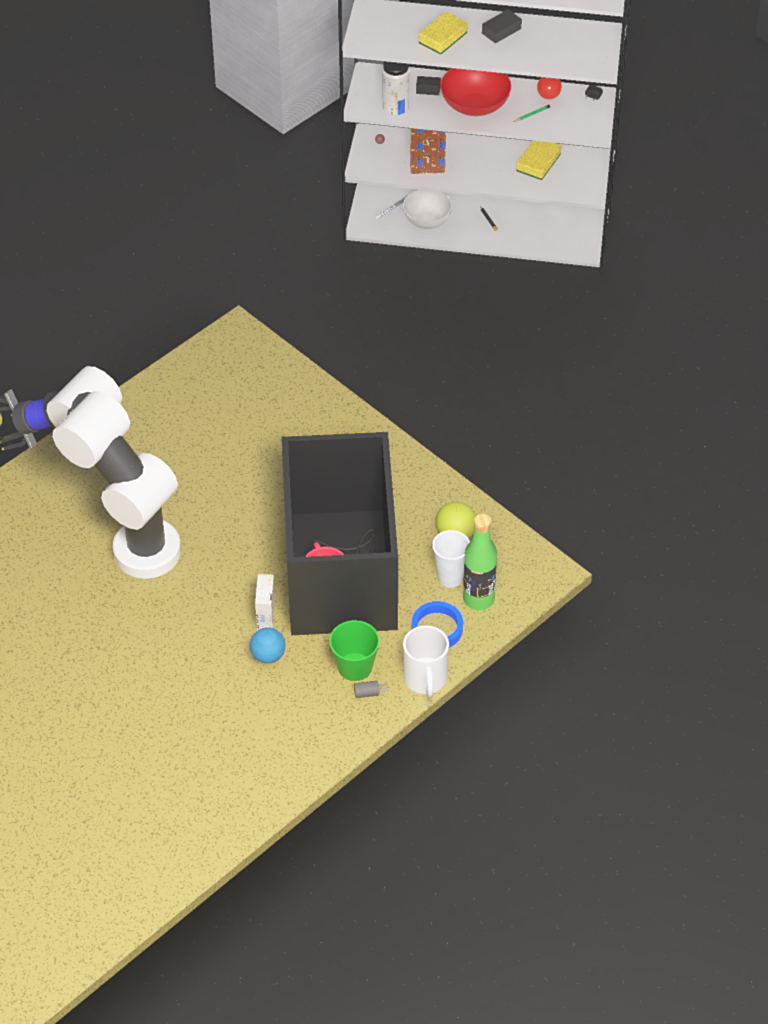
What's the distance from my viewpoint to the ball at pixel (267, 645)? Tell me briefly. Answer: 14.4 feet.
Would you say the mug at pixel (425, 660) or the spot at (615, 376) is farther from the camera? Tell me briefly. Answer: That's the spot at (615, 376).
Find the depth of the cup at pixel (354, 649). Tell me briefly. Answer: The depth is 14.6 feet.
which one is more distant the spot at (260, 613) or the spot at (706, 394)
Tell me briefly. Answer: The spot at (706, 394) is further.
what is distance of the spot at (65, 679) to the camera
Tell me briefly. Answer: Roughly 14.5 feet from the viewpoint.
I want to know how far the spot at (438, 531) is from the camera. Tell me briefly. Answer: Somewhere near 15.1 feet.
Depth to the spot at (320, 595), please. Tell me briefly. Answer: Around 14.4 feet.
